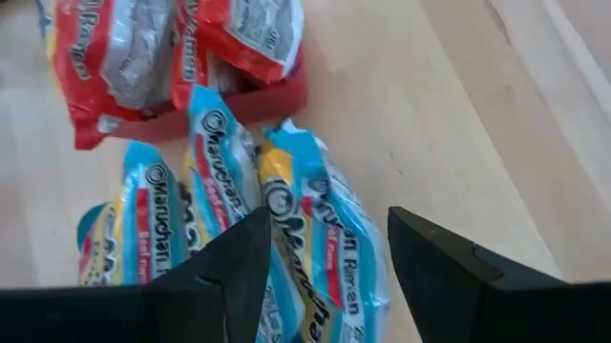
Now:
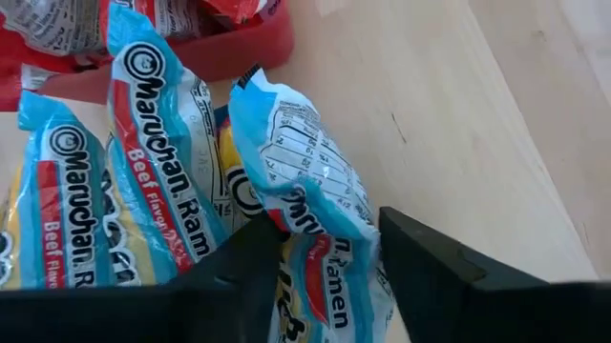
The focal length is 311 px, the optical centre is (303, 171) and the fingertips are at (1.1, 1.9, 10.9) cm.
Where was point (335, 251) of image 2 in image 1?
[344, 251]
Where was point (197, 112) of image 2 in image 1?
[245, 153]
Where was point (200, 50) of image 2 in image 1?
[238, 102]
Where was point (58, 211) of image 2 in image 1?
[148, 224]
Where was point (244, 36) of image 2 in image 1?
[272, 93]
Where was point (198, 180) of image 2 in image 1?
[247, 201]
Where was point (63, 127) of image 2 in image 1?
[154, 165]
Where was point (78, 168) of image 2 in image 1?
[161, 193]
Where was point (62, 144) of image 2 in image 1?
[153, 177]
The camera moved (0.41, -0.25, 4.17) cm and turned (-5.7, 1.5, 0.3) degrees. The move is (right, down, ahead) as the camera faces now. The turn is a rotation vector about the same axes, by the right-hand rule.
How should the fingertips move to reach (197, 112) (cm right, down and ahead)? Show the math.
Match in image 1: (245, 153)
Lens distortion: small
With the camera's turn undone = (245, 153) rotated by (5.7, -1.5, -0.3) degrees = (236, 122)
Disparity in x = 236 - 197 = 39 px
Pixels from centre = 236 - 303 = -67 px
Depth = (focal length * move right - pixels from centre * move ahead) / disparity = (311 * 0.41 - (-67) * 4.17) / 39 = (127.51 - (-279.39)) / 39 = 406.9 / 39 = 10.4 cm
Right of the camera = (x - centre x) * depth / focal length = (197 - 303) * 10.4 / 311 = -3.5 cm
Down from the camera = (y - centre y) * depth / focal length = (112 - 171) * 10.4 / 311 = -2.0 cm
Offset = (right, down, depth) - fingertips = (-3.5, -2.0, 10.4) - (1.1, 1.9, 10.9) = (-4.6, -3.9, -0.5) cm
Between the fingers? no
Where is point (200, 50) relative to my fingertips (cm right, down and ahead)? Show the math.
Match in image 1: (238, 102)
Lens distortion: small
With the camera's turn undone = (238, 102) rotated by (5.7, -1.5, -0.3) degrees = (227, 69)
Disparity in x = 227 - 200 = 27 px
Pixels from centre = 227 - 303 = -76 px
Depth = (focal length * move right - pixels from centre * move ahead) / disparity = (311 * 0.41 - (-76) * 4.17) / 27 = (127.51 - (-316.92)) / 27 = 444.43 / 27 = 16.5 cm
Right of the camera = (x - centre x) * depth / focal length = (200 - 303) * 16.5 / 311 = -5.5 cm
Down from the camera = (y - centre y) * depth / focal length = (50 - 171) * 16.5 / 311 = -6.4 cm
Offset = (right, down, depth) - fingertips = (-5.5, -6.4, 16.5) - (1.1, 1.9, 10.9) = (-6.6, -8.3, 5.6) cm
Between the fingers? no
